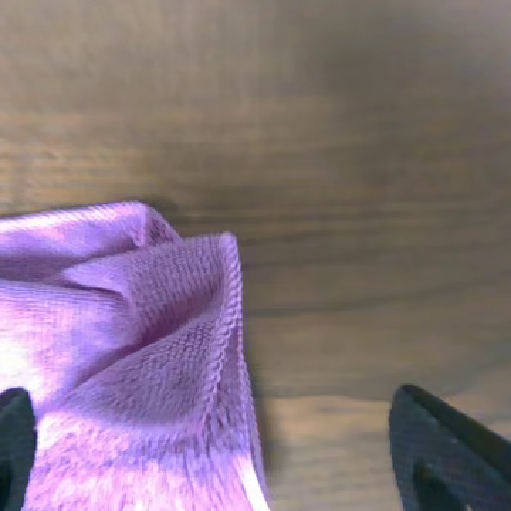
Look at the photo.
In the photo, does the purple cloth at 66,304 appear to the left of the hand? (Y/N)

Y

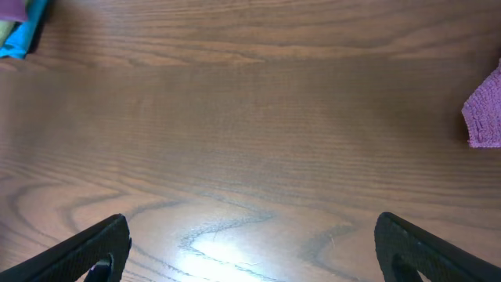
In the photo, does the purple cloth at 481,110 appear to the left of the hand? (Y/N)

N

